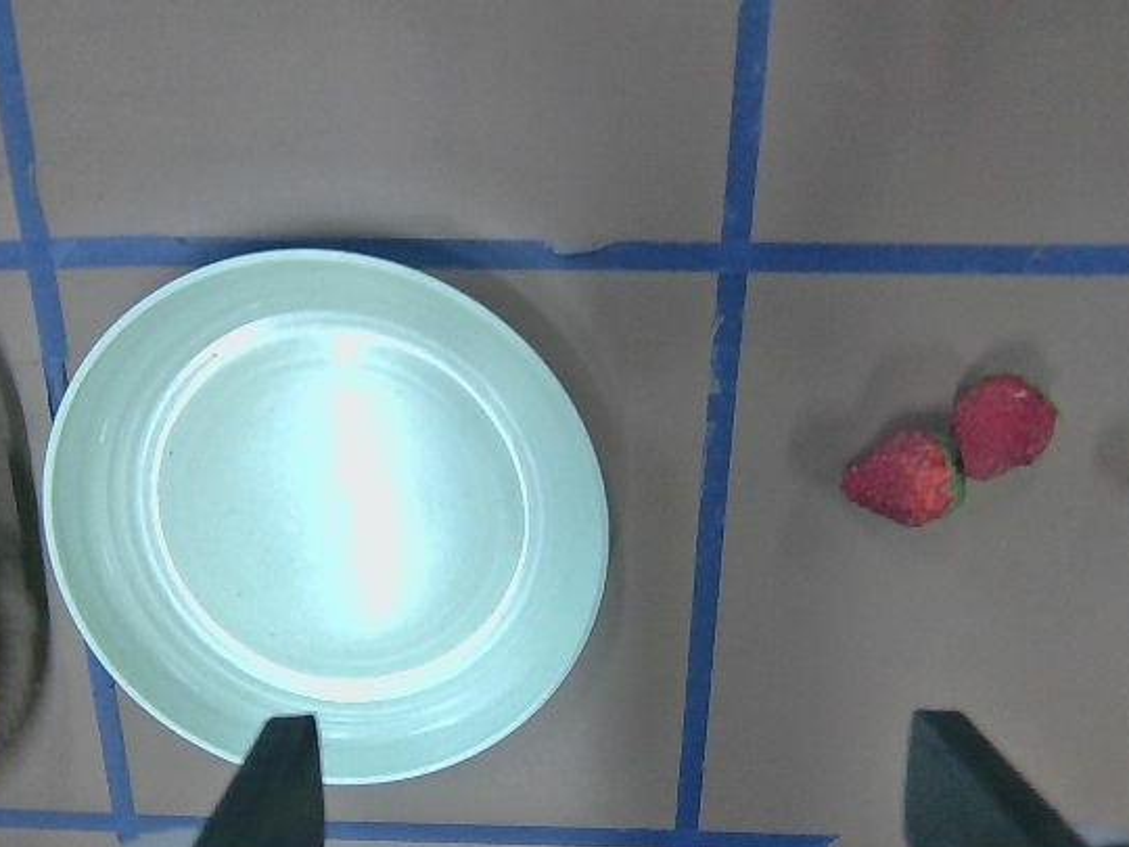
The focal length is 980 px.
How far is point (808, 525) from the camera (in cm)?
35.9
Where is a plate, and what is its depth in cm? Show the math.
Pixel: (323, 496)
Edges: (47, 516), (607, 516)
Size in the image = 607 - 47 = 560 px
Actual size ≈ 19.5 cm
Distance from the camera = focal length · actual size / size in the image = 980 · 19.5 / 560 = 34.1 cm
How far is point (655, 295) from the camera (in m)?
0.331
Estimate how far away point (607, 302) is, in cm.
33.2
